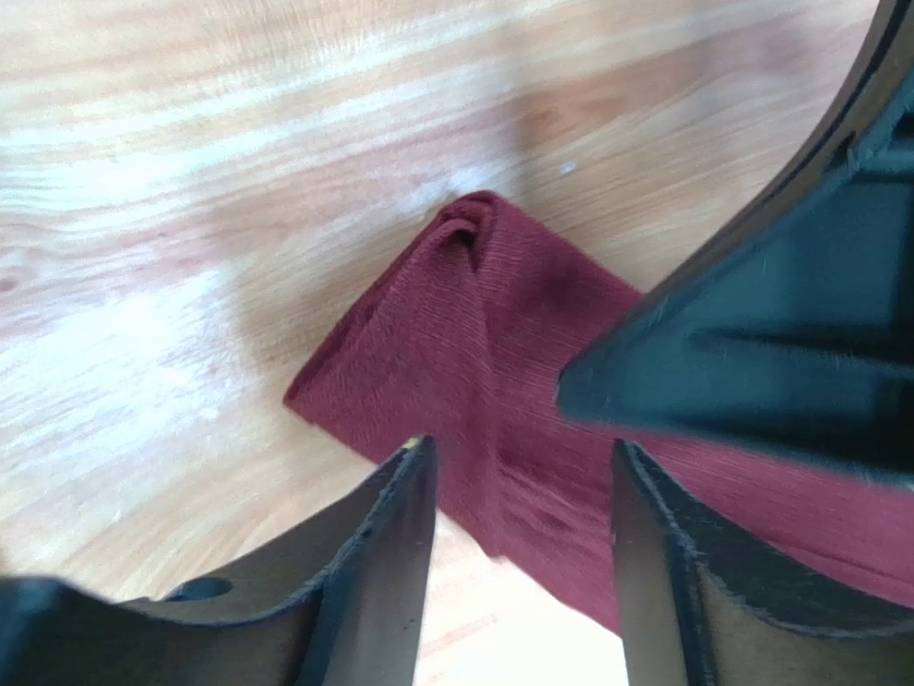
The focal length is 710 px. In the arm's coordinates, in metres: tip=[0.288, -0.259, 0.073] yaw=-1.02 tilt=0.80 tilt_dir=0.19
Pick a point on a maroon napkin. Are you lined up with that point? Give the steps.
Maroon napkin: pixel (436, 363)
Going straight down, the gripper lands at: (460, 411)
Error right in the picture ≈ -0.006 m
Error up in the picture ≈ 0.013 m
Picture right, in the arm's axes = (cos(yaw), sin(yaw)) = (cos(-1.02), sin(-1.02)) = (0.523, -0.852)
Picture up, in the arm's axes = (-sin(yaw), cos(yaw)) = (0.852, 0.523)
Move = error right · picture right + error up · picture up = -0.006 · (0.523, -0.852) + 0.013 · (0.852, 0.523) = (0.008, 0.012) m
Goal = tip + move = (0.288, -0.259) + (0.008, 0.012) = (0.296, -0.247) m
Distance to move = √(0.008² + 0.012²) = 0.014 m
Lined up (within 0.02 m)? 0.014 < 0.02, so yes
